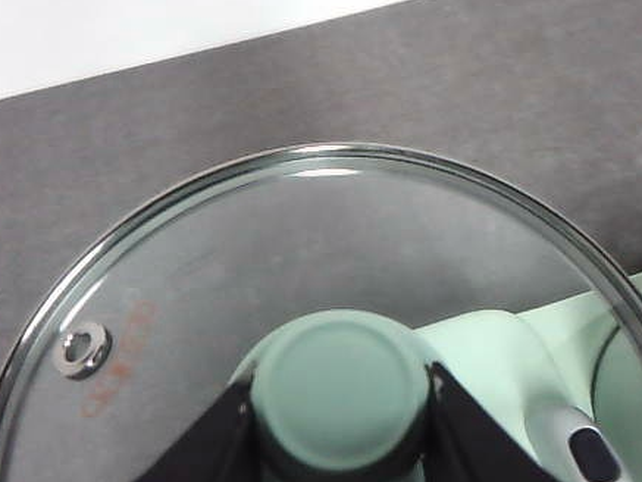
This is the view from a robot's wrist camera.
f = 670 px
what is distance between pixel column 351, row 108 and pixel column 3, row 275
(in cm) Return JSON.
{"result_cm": 27.8}

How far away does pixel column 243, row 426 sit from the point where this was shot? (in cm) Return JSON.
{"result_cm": 10.0}

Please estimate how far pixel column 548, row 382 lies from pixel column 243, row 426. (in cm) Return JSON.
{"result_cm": 26.0}

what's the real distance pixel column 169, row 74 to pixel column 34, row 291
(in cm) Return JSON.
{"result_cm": 20.5}

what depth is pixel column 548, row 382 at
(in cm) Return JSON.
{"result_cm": 32.6}

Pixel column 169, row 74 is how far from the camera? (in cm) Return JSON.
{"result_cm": 54.7}

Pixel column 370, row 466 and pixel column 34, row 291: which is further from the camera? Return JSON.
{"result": "pixel column 34, row 291"}

